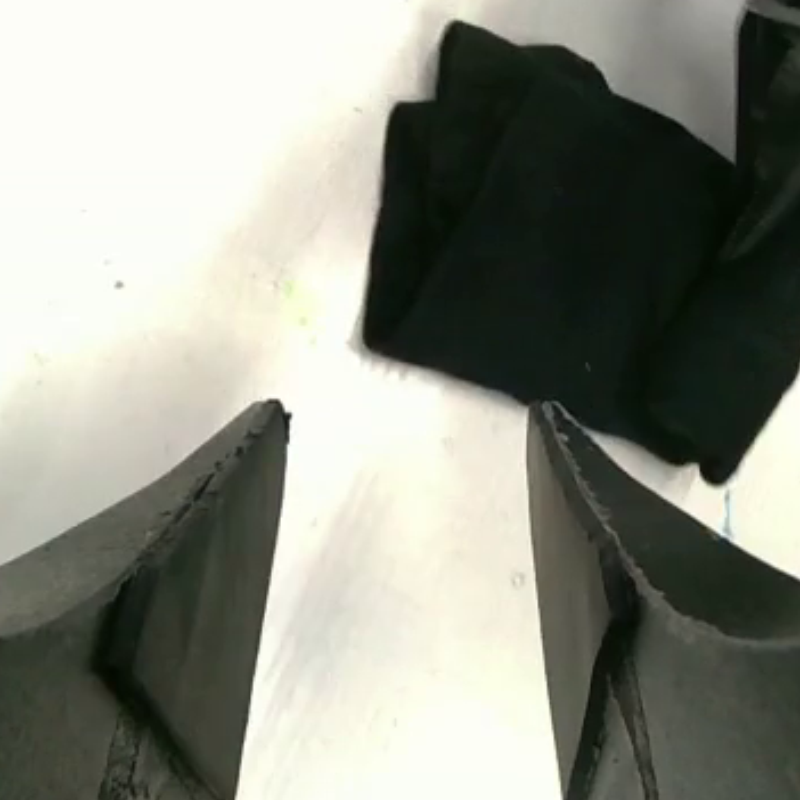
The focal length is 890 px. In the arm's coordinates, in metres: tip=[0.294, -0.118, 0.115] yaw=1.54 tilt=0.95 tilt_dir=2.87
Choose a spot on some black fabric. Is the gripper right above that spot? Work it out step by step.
Black fabric: pixel (559, 217)
Where the gripper would land: (301, 381)
Gap right in the picture ≈ 0.073 m
Gap up in the picture ≈ 0.047 m
Picture right, in the arm's axes = (cos(yaw), sin(yaw)) = (cos(1.54), sin(1.54)) = (0.031, 1.000)
Picture up, in the arm's axes = (-sin(yaw), cos(yaw)) = (-1.000, 0.031)
Move = gap right * picture right + gap up * picture up = 0.073 * (0.031, 1.000) + 0.047 * (-1.000, 0.031) = (-0.045, 0.074) m
Goal = tip + move = (0.294, -0.118) + (-0.045, 0.074) = (0.249, -0.044) m
Length of the move = sqrt((-0.045)^2 + 0.074^2) = 0.087 m
Lined up (within 0.02 m)? 0.087 >= 0.02, so no
